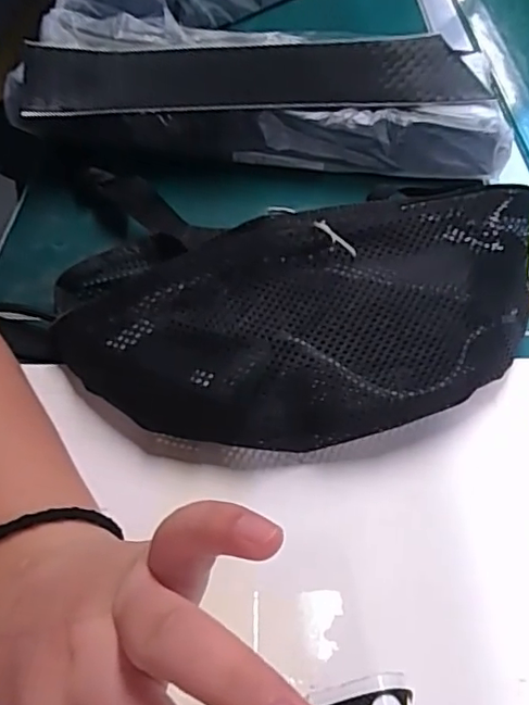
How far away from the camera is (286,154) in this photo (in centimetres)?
48.2

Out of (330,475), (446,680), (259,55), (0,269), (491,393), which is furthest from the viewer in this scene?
(259,55)

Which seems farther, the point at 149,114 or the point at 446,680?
the point at 149,114

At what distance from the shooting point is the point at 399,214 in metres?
0.339

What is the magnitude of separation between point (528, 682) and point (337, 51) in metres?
0.515

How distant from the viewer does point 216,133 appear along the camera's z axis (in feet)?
1.551

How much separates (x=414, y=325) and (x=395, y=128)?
7.95 inches

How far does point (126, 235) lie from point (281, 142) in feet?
0.458

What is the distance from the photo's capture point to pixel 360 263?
0.329 metres

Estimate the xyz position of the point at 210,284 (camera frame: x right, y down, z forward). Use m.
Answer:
(-0.027, -0.034, 0.327)

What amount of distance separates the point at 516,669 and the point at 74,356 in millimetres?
267

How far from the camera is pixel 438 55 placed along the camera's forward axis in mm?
537

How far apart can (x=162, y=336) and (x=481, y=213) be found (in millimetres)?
191

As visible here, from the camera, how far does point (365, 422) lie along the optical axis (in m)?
0.311

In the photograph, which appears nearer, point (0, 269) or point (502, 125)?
point (0, 269)

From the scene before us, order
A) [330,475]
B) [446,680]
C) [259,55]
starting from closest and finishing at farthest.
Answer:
[446,680] → [330,475] → [259,55]

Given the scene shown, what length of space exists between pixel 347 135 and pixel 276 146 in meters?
0.053

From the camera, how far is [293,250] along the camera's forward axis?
32.6 centimetres

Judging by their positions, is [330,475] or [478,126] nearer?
[330,475]

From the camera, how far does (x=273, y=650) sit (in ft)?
0.811

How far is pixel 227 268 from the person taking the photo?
32.9 centimetres

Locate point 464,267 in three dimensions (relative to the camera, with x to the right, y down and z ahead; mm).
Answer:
(109, -45, 331)

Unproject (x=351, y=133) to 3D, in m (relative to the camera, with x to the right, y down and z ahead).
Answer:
(0.066, -0.159, 0.465)
